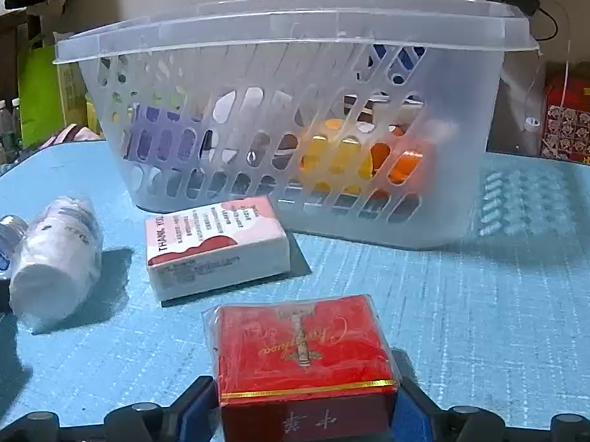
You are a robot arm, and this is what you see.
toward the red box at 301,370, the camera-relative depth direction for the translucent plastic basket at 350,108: closer
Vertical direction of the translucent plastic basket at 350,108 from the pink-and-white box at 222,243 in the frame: up
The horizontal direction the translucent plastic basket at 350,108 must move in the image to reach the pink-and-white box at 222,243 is left.
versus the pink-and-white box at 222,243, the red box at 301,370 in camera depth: closer
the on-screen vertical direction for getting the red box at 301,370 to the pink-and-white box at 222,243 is up
